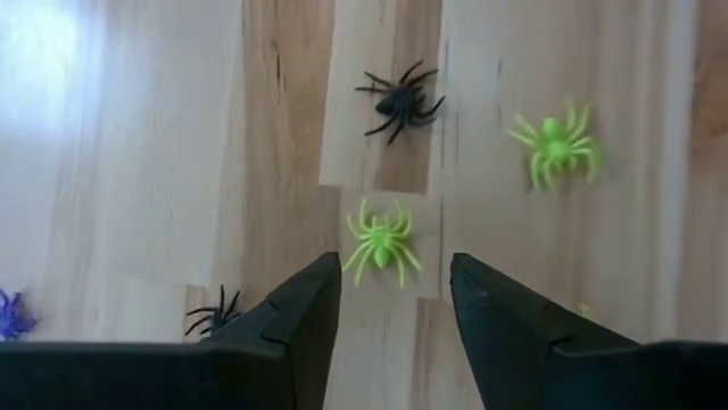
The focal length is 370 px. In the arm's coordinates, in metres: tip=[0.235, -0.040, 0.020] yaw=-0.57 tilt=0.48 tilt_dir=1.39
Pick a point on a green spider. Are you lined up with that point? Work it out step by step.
Green spider: at (381, 242)
Spot straight below the gripper: (409, 266)
Offset right in the picture ≈ -0.011 m
Offset up in the picture ≈ 0.010 m
Picture right, in the arm's axes = (cos(yaw), sin(yaw)) = (cos(-0.57), sin(-0.57)) = (0.842, -0.540)
Picture up, in the arm's axes = (-sin(yaw), cos(yaw)) = (0.540, 0.842)
Move = offset right × picture right + offset up × picture up = -0.011 × (0.842, -0.540) + 0.010 × (0.540, 0.842) = (-0.004, 0.014) m
Target = tip + move = (0.235, -0.040) + (-0.004, 0.014) = (0.231, -0.026) m
Length of the move = √((-0.004)² + 0.014²) = 0.015 m
Lined up (within 0.02 m)? 0.015 < 0.02, so yes
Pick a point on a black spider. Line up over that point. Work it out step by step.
Black spider: at (398, 105)
Spot straight below the gripper: (409, 266)
Offset right in the picture ≈ -0.003 m
Offset up in the picture ≈ 0.061 m
Picture right, in the arm's axes = (cos(yaw), sin(yaw)) = (cos(-0.57), sin(-0.57)) = (0.842, -0.540)
Picture up, in the arm's axes = (-sin(yaw), cos(yaw)) = (0.540, 0.842)
Move = offset right × picture right + offset up × picture up = -0.003 × (0.842, -0.540) + 0.061 × (0.540, 0.842) = (0.030, 0.053) m
Target = tip + move = (0.235, -0.040) + (0.030, 0.053) = (0.265, 0.013) m
Length of the move = √(0.030² + 0.053²) = 0.061 m
Lined up to begin with (within 0.02 m)? 0.061 ≥ 0.02, so no
